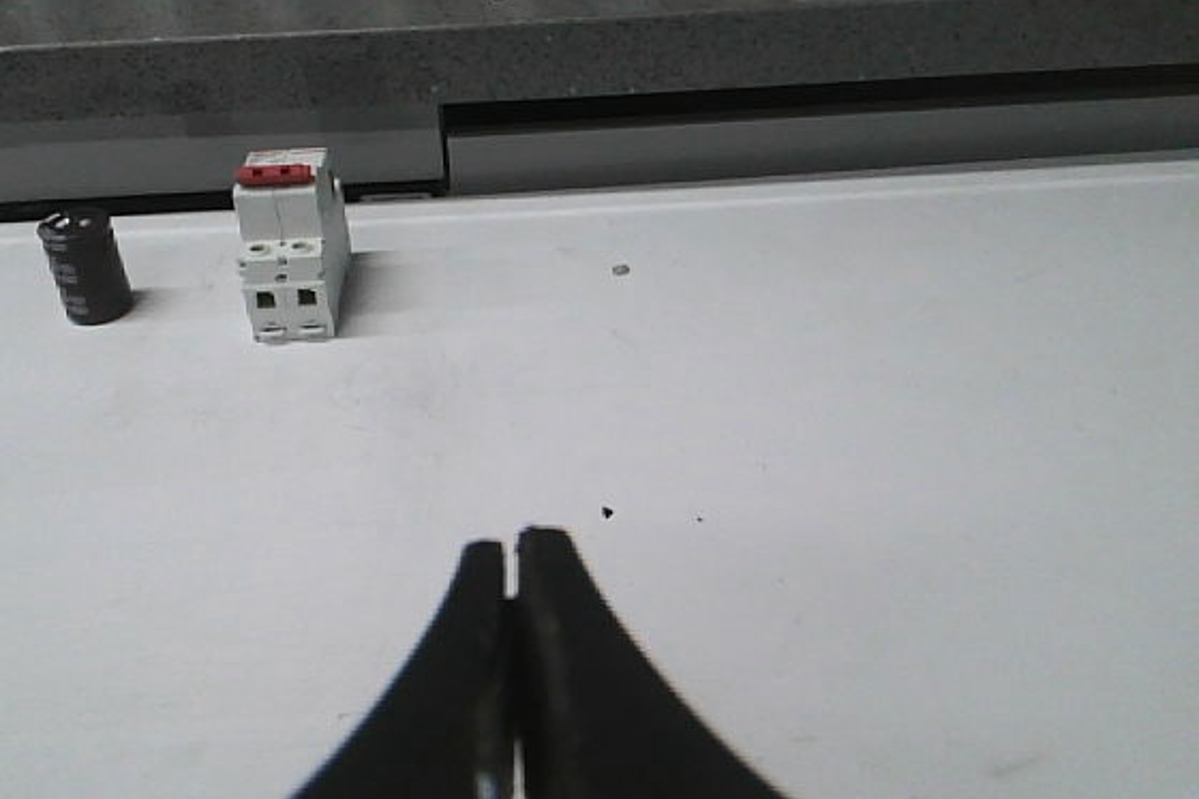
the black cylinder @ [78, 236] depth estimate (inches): 18.0
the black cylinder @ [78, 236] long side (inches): 2.0
